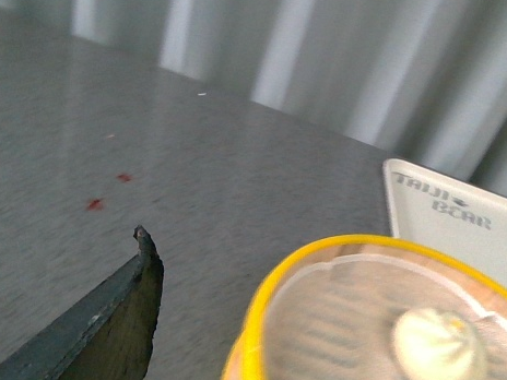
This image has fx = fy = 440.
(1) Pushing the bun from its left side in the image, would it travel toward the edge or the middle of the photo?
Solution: The edge.
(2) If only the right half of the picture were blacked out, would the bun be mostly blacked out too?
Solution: Yes.
